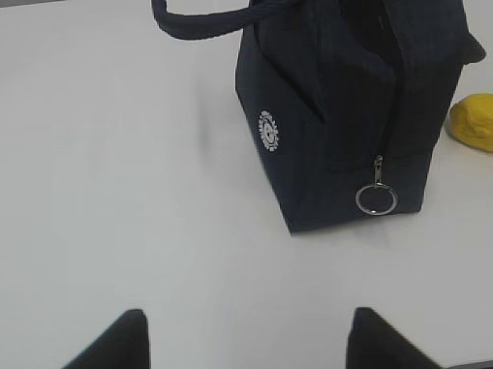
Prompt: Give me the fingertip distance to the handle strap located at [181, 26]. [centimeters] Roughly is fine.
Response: 27cm

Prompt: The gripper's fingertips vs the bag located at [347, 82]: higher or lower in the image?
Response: Lower

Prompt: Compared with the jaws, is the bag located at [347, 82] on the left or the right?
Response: Right

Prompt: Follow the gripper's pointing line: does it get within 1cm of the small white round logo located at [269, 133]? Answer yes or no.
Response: No

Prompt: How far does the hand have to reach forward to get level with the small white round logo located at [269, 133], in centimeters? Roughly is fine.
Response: 31cm

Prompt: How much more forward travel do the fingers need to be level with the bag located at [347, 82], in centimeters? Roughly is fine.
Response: 21cm

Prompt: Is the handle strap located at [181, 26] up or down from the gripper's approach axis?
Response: Up

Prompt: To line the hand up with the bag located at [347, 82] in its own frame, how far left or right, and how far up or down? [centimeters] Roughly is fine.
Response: Right by 7cm; up by 4cm

